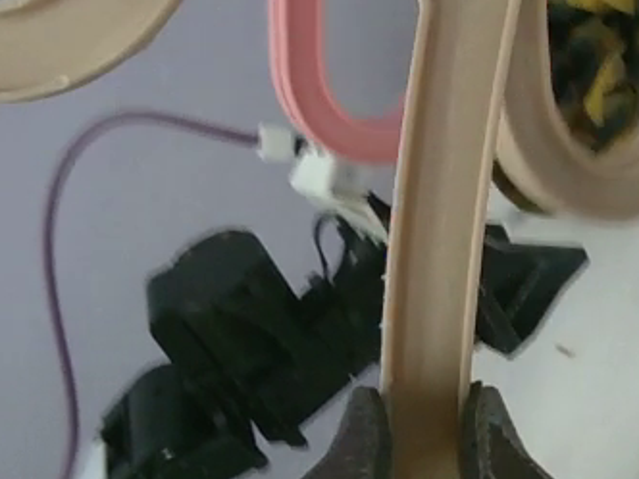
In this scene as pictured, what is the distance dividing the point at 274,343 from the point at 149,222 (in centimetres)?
41.9

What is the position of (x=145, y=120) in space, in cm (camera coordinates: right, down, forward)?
(-15.6, -10.8, 80.9)

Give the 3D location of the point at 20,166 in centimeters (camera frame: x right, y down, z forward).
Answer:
(-25.8, -6.2, 78.4)

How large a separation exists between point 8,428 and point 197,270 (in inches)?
19.38

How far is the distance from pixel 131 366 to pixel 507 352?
500 millimetres

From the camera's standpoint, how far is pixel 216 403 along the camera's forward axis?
1.491ft

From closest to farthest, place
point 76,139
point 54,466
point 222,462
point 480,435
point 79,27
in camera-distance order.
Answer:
point 480,435, point 79,27, point 222,462, point 76,139, point 54,466

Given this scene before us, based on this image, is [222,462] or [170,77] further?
[170,77]

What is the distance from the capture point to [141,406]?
47.8 centimetres

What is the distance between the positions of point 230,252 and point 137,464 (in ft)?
0.42

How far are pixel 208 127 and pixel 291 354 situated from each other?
423 millimetres

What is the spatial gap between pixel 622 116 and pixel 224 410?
0.42 m

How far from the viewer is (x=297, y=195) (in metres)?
0.88

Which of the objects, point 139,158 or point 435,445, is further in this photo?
point 139,158

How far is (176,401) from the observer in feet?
1.54

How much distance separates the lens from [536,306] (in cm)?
47.5

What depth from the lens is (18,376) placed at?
2.716 feet

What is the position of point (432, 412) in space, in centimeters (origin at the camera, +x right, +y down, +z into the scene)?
(1.8, 2.7, 12.8)

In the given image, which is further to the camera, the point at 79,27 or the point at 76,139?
the point at 76,139

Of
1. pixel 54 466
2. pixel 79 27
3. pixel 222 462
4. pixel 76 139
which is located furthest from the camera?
pixel 54 466

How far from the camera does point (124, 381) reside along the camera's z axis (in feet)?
2.84

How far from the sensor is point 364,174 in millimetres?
459

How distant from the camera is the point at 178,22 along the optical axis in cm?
79.7
